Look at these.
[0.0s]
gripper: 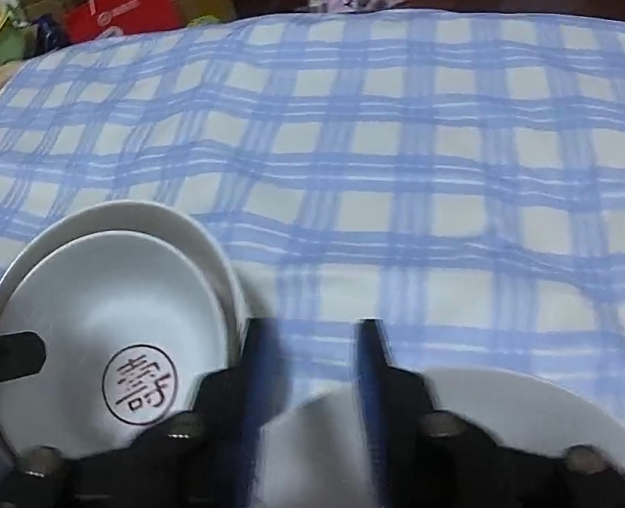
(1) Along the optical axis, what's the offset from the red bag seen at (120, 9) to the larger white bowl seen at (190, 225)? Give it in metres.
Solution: -0.635
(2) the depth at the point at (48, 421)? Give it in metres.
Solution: 0.188
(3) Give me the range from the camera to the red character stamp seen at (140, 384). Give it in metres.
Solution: 0.212
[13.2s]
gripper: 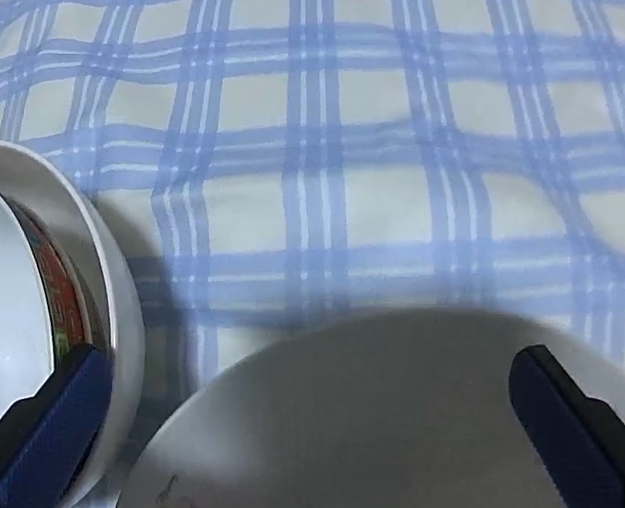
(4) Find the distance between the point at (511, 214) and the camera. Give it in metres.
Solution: 0.157
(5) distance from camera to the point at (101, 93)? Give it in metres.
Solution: 0.187
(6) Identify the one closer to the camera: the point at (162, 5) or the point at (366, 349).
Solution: point at (366, 349)
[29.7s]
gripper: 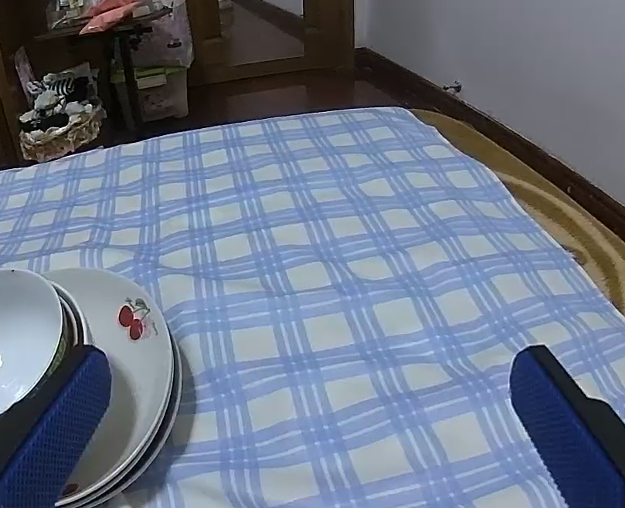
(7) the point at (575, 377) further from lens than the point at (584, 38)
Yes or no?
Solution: No
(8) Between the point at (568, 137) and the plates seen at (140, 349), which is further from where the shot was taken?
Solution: point at (568, 137)
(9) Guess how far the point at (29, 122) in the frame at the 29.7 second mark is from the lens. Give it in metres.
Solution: 1.244
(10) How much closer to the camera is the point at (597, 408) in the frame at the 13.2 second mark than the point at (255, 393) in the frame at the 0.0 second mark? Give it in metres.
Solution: 0.023
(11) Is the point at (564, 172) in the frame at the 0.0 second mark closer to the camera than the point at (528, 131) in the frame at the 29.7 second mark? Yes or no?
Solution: Yes
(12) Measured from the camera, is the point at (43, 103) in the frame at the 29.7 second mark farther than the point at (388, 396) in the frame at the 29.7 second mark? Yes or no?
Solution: Yes
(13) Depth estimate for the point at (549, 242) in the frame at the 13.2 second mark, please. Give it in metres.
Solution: 0.154
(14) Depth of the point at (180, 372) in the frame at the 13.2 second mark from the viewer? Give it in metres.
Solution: 0.161
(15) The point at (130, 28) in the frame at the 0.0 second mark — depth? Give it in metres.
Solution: 0.872
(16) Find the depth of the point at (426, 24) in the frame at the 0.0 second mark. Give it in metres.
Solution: 0.327
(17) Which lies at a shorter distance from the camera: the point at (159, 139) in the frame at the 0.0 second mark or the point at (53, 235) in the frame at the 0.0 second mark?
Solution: point at (53, 235) in the frame at the 0.0 second mark
